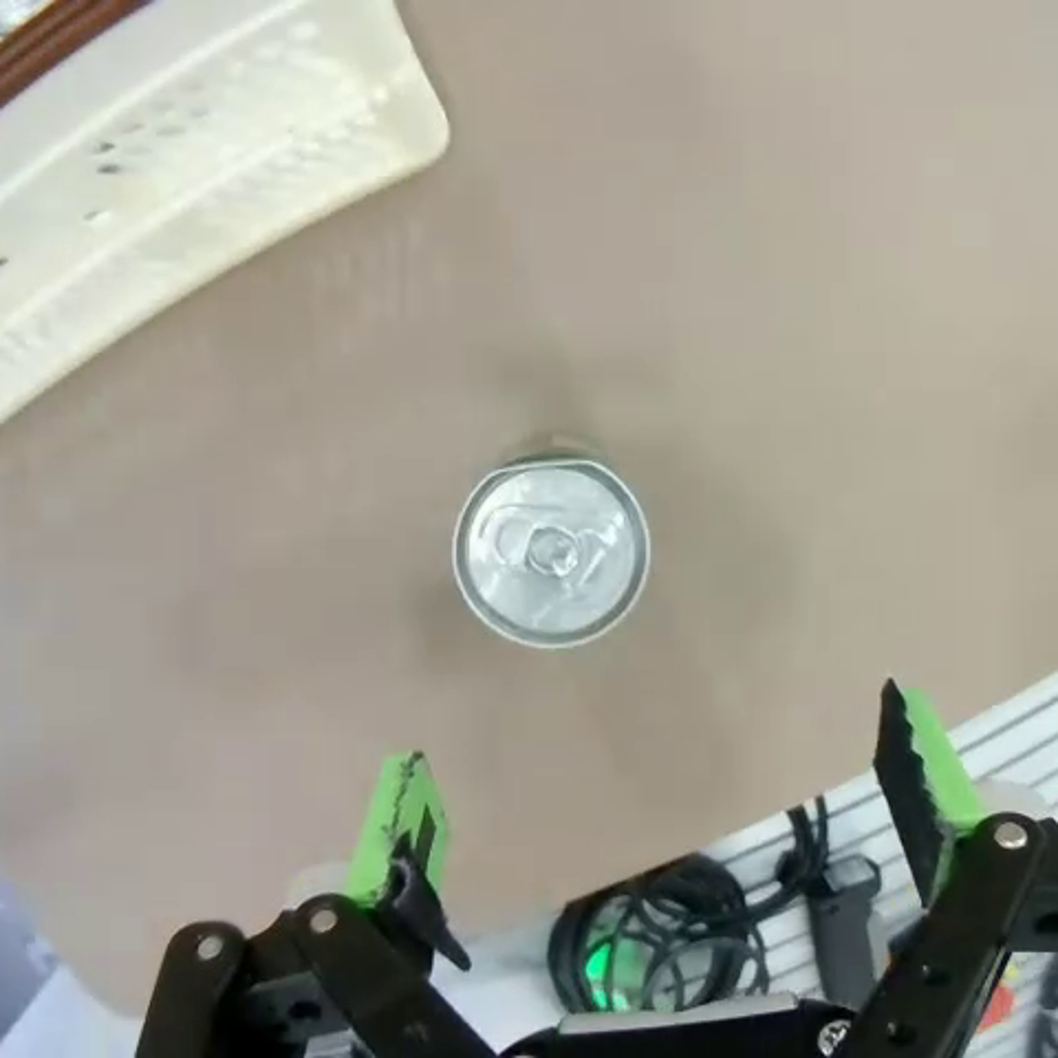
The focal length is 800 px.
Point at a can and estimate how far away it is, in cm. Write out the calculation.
Pixel: (552, 549)
Endpoints: (455, 549), (649, 549)
Span in pixels = 649 - 455 = 194 px
Actual span ≈ 5.2 cm
Distance = focal length · actual span / span in pixels = 800 · 5.2 / 194 = 21.4 cm
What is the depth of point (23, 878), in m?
0.36
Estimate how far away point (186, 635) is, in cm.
33.9
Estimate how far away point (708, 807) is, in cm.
36.6
